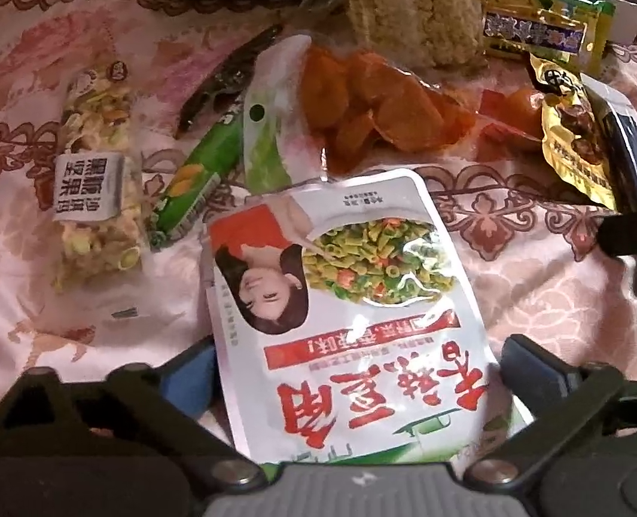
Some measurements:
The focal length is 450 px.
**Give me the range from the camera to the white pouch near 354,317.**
0.148 meters

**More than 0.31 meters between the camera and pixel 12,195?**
nope

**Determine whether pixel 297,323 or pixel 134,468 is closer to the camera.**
pixel 134,468

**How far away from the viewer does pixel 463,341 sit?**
0.145 meters

